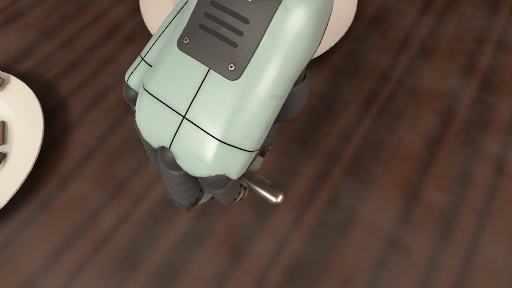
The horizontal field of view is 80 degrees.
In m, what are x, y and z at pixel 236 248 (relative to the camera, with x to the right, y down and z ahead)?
(-0.017, 0.093, 0.274)

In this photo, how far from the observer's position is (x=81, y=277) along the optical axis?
10.36 inches

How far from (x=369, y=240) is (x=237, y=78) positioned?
8.72 inches

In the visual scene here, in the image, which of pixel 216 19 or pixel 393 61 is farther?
pixel 393 61

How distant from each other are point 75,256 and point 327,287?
0.221 metres

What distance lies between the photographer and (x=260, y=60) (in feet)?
0.400

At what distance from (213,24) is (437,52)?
0.351 metres

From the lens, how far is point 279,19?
0.118 m

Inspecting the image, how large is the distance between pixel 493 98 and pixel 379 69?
0.420 ft

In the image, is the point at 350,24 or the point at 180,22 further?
the point at 350,24

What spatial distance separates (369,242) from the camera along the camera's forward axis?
0.277m

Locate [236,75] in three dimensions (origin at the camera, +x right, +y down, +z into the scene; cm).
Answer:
(-0.8, -2.7, 12.2)

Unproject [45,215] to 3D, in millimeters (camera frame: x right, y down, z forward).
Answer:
(-196, 67, 286)

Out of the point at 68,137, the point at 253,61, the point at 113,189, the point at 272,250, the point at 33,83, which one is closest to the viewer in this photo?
the point at 253,61

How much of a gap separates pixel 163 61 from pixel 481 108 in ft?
1.164

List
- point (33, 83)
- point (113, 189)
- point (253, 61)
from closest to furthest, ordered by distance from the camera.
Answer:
point (253, 61), point (113, 189), point (33, 83)

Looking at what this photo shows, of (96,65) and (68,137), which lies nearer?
(68,137)

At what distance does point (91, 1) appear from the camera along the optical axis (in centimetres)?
41.1

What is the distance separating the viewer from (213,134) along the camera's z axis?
0.126 m

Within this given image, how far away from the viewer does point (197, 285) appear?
261 mm

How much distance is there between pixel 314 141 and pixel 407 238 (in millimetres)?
124

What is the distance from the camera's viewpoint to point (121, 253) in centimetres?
27.2

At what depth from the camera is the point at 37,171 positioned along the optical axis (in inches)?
12.02
